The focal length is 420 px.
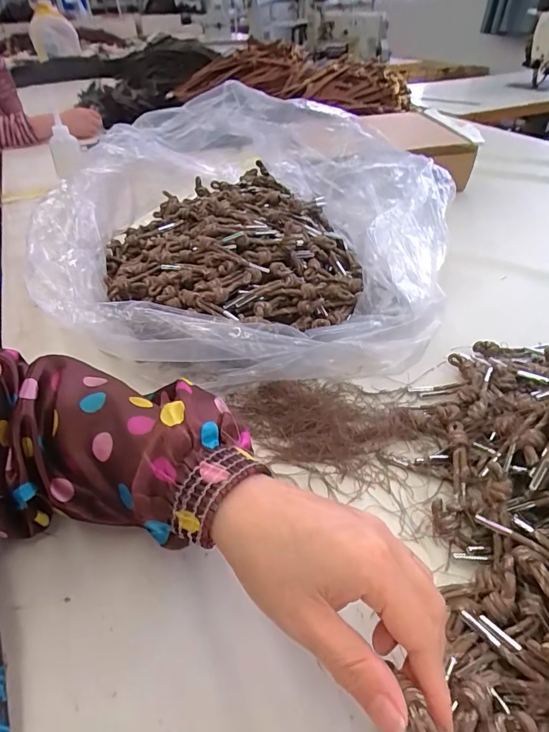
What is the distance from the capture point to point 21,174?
1.084 metres

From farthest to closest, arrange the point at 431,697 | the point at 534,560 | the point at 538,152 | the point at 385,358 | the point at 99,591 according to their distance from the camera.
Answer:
the point at 538,152 > the point at 385,358 > the point at 99,591 > the point at 534,560 > the point at 431,697

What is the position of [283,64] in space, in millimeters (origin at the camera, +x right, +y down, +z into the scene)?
(36, -1188, 1656)

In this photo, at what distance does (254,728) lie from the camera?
0.232 meters

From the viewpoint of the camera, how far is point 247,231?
0.488 meters

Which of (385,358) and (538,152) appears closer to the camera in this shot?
(385,358)

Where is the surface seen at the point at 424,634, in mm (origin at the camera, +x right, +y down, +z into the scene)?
(65, 116, 182)

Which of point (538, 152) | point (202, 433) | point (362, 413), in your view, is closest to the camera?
point (202, 433)

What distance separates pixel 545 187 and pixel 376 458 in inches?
31.95

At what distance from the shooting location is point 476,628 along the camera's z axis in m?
0.249

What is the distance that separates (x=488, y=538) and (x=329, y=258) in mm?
353

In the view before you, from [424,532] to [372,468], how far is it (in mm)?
64

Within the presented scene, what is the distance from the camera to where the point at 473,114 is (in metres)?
1.364

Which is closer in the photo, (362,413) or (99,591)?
(99,591)

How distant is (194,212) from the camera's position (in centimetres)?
58.3

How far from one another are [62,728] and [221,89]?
71.9cm

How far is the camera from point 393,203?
499 mm

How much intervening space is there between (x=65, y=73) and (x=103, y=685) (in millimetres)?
2821

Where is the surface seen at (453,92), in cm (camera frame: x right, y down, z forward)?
(80.9, -123.4, 189.7)

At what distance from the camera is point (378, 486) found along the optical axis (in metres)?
0.342

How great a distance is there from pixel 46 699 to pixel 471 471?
32.0cm

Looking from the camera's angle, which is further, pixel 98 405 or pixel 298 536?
pixel 98 405

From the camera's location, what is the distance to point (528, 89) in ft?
5.700
